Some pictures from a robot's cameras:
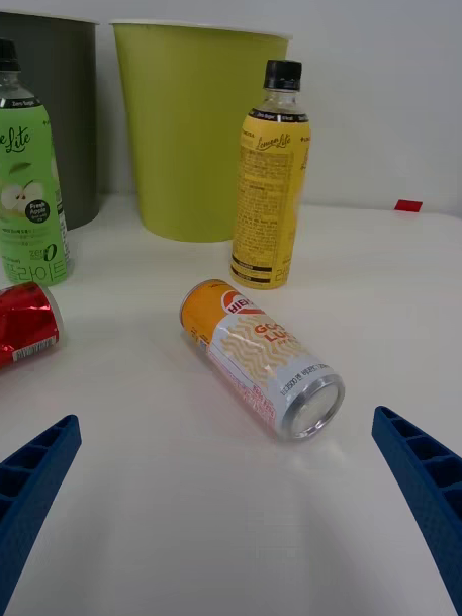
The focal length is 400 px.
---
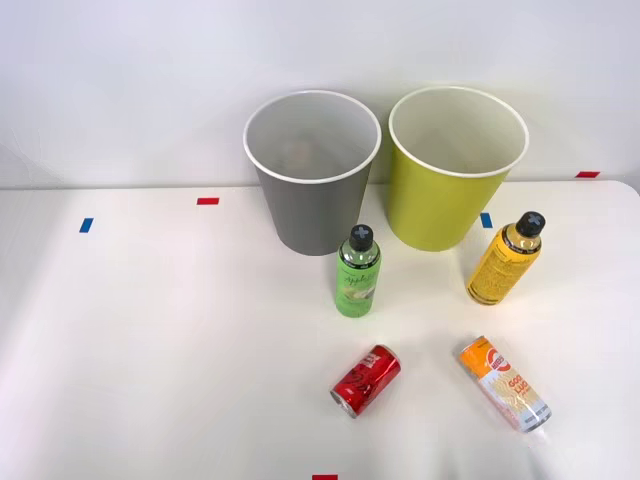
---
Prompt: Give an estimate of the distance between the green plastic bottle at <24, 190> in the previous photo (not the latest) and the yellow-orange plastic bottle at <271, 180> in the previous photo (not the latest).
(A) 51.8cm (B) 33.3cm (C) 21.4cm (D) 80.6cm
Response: (C) 21.4cm

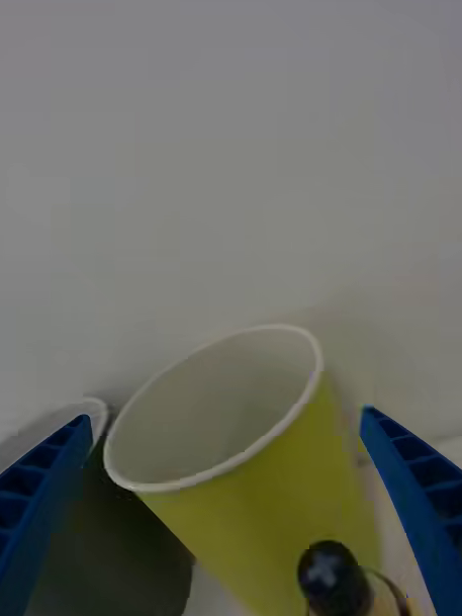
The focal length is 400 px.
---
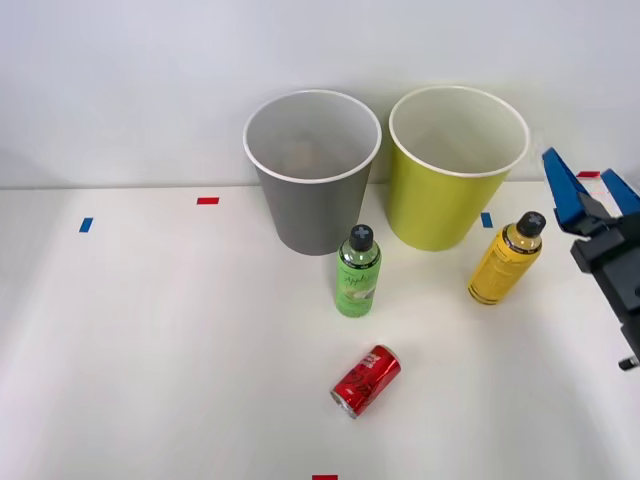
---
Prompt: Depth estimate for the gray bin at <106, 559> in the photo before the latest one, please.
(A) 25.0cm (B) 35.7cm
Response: (B) 35.7cm

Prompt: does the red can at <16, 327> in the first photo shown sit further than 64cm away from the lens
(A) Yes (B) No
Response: (B) No

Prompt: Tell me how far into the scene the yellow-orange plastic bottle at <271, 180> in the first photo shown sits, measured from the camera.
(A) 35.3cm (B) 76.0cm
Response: (A) 35.3cm

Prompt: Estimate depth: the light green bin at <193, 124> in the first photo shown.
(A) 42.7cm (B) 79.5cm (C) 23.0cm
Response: (A) 42.7cm

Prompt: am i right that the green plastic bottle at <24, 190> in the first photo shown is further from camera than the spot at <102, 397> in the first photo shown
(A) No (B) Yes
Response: (B) Yes

